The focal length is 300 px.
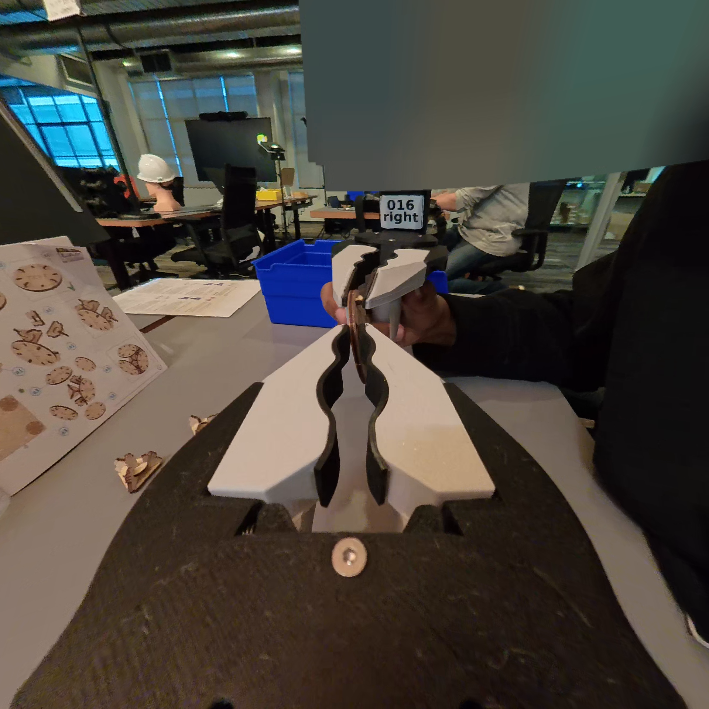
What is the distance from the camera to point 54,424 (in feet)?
0.84

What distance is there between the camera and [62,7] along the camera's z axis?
1434 mm

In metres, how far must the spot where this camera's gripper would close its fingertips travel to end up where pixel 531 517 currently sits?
0.11

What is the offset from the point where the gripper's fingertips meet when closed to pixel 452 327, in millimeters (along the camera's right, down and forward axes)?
(110, -16, 180)

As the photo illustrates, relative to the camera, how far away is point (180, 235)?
2472mm

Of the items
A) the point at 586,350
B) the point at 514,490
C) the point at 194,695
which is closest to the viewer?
the point at 194,695

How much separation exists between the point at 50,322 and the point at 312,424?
33.5 centimetres

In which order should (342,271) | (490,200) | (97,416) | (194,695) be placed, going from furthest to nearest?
1. (490,200)
2. (97,416)
3. (342,271)
4. (194,695)

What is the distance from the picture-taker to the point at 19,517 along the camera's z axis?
0.21 meters

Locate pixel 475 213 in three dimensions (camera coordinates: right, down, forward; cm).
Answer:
(71.0, -82.7, 174.1)

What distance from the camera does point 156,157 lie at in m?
2.24

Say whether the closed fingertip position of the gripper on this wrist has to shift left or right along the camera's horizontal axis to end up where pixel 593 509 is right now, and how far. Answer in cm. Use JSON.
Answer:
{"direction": "right", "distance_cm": 17.2}

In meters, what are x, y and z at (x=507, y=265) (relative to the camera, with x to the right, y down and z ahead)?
(0.949, -0.552, 1.849)

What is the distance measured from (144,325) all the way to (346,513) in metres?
0.47

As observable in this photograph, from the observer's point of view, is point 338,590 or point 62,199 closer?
point 338,590

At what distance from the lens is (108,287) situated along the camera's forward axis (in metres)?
2.58

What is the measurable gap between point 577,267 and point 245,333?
416.3cm

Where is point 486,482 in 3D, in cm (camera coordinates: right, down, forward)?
(2.9, 2.8, 6.6)

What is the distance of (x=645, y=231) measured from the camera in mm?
227

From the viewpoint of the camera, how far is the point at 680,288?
0.19 m

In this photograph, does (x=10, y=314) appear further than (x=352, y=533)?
Yes

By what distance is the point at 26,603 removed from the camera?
0.17m

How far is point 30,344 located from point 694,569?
19.56 inches

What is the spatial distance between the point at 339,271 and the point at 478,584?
164mm

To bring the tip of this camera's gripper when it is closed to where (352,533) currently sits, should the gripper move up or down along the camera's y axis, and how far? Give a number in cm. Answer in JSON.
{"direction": "down", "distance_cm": 4.7}

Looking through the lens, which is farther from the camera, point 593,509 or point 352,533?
point 593,509

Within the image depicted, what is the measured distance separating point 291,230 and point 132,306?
484.8cm
